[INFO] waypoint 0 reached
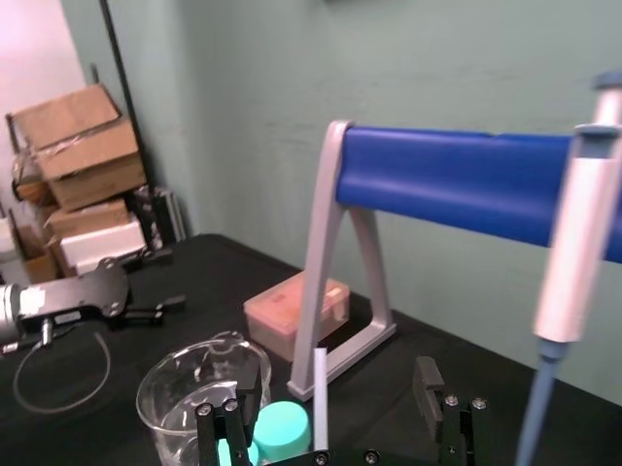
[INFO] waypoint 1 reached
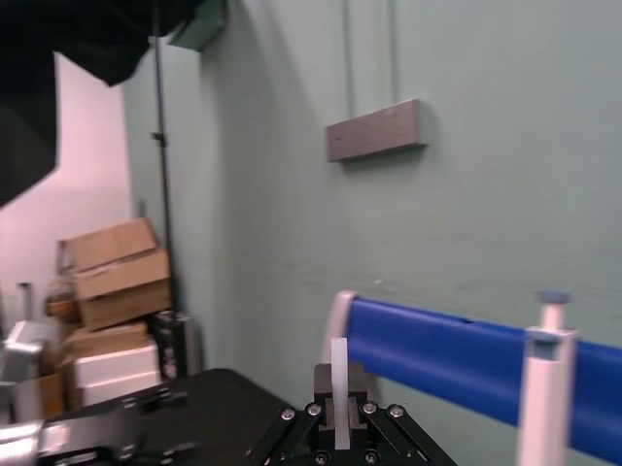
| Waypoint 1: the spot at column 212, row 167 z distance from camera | 150.6 centimeters. |
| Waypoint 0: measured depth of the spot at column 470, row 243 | 71.2 centimeters. |
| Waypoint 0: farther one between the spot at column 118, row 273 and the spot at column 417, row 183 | The spot at column 118, row 273. |
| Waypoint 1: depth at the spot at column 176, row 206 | 184.1 centimeters. |
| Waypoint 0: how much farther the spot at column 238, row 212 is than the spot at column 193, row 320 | 78.4 centimeters. |
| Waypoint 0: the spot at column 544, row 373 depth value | 22.8 centimeters. |
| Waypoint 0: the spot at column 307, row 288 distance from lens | 37.8 centimeters. |
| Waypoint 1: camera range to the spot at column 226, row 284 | 148.8 centimeters. |
